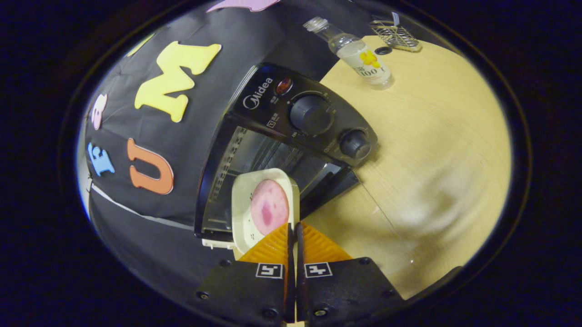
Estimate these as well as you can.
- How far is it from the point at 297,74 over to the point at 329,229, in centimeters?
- 25.4 centimeters
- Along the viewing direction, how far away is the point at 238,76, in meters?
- 0.359 meters
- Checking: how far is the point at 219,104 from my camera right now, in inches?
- 16.0 inches
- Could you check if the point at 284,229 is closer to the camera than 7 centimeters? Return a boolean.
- false
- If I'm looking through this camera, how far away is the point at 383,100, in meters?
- 0.207 meters
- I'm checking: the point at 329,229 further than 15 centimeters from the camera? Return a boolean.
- true
